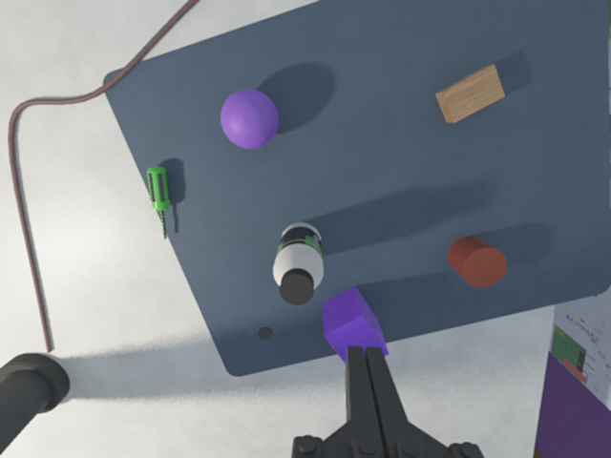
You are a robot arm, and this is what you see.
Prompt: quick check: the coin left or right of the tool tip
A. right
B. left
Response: B

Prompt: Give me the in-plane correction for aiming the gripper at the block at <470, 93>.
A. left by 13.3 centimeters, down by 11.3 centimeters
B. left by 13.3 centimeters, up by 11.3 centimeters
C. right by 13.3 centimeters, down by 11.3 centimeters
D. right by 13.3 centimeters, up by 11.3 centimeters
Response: D

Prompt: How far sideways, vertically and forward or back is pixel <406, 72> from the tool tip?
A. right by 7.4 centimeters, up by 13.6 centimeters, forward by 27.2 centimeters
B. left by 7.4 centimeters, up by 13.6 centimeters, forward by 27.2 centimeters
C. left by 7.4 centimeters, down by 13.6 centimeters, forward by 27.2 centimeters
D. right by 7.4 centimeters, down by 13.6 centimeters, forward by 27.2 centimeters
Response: A

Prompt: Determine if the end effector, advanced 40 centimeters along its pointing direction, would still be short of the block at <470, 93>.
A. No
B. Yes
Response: A

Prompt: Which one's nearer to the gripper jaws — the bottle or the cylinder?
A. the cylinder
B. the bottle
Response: B

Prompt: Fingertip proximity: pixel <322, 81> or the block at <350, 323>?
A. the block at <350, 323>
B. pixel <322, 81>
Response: A

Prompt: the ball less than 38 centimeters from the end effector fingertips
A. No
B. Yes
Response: B

